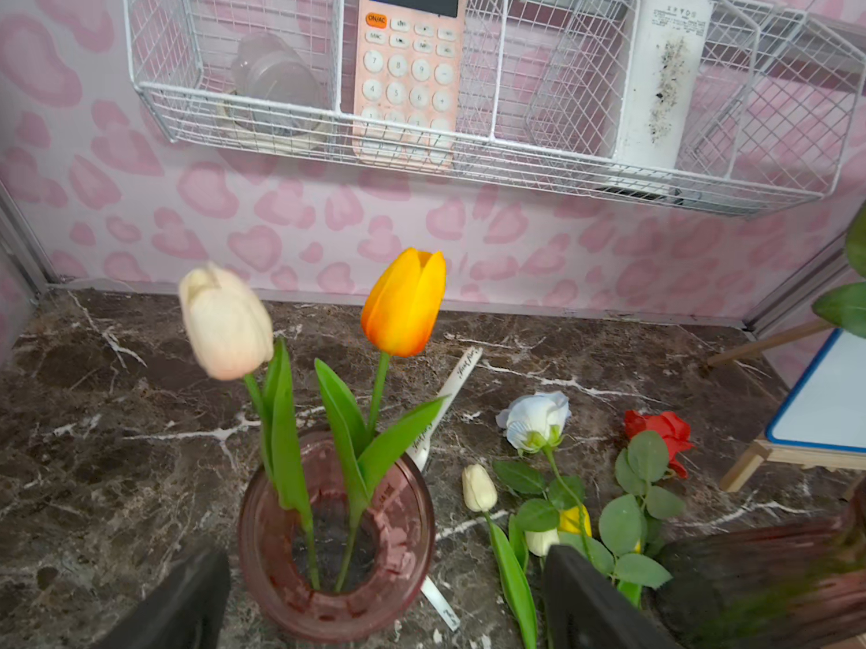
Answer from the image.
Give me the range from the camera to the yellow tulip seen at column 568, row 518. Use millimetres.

412

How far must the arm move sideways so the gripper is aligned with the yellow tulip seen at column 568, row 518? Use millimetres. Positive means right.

196

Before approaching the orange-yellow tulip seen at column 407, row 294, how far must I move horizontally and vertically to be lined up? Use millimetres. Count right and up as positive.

(9, 34)

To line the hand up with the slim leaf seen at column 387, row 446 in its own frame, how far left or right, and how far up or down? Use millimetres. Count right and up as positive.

(1, -44)

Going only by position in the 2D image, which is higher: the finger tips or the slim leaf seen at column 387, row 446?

the slim leaf seen at column 387, row 446

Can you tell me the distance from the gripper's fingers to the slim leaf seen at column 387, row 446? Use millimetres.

102

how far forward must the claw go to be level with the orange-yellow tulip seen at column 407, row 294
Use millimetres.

88

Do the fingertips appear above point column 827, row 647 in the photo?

yes

